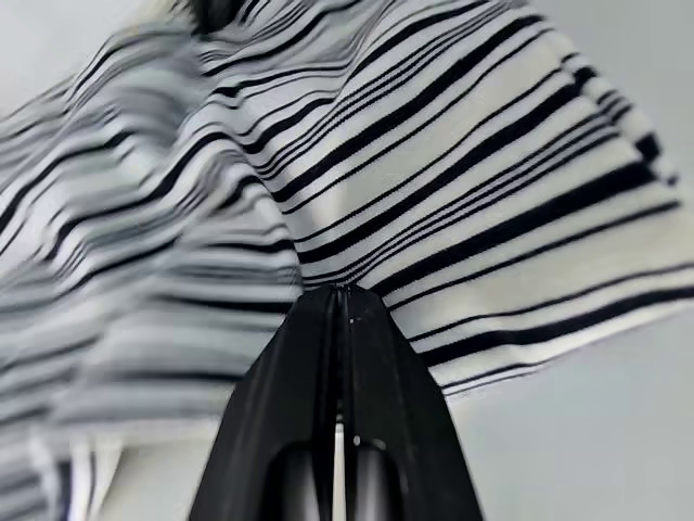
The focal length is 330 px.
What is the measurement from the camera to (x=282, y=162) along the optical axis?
116mm

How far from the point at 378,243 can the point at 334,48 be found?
0.08 meters

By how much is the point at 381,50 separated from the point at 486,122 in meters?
0.05

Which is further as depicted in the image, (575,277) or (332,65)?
(332,65)

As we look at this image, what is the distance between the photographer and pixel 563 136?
3.33 inches

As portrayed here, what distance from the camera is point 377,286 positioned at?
0.321 feet

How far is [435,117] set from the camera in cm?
9.8

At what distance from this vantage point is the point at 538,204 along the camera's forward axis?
0.08 m

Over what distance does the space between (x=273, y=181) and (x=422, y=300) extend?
6.7cm

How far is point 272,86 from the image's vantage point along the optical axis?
126mm

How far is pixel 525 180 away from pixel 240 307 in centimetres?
8.6

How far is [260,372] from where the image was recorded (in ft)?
0.20

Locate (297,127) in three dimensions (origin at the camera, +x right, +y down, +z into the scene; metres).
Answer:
(-0.018, -0.054, 0.117)

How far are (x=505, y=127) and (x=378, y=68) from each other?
5.0 centimetres

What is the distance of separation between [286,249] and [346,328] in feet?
0.16

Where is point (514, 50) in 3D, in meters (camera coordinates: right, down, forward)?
(0.049, -0.067, 0.096)

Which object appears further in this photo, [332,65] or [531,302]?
[332,65]

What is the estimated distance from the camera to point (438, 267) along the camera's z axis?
0.298ft

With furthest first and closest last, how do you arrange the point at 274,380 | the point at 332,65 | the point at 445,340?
1. the point at 332,65
2. the point at 445,340
3. the point at 274,380

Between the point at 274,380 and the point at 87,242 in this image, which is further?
the point at 87,242

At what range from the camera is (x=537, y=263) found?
79 mm

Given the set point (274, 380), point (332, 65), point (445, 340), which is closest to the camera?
point (274, 380)

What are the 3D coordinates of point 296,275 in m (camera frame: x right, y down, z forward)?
(-0.016, -0.001, 0.103)
